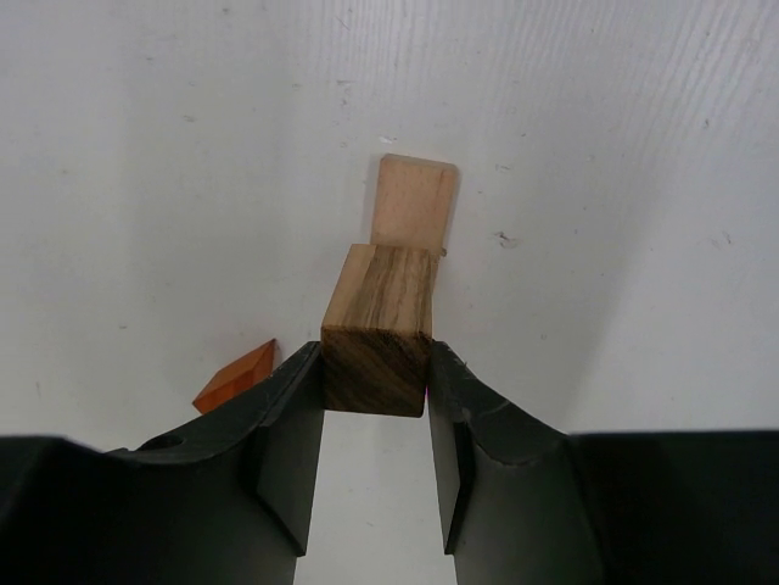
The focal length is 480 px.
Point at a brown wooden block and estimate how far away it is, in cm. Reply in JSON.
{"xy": [377, 326], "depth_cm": 13.1}
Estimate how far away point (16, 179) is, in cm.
22.1
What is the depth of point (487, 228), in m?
0.20
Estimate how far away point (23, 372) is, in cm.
27.4
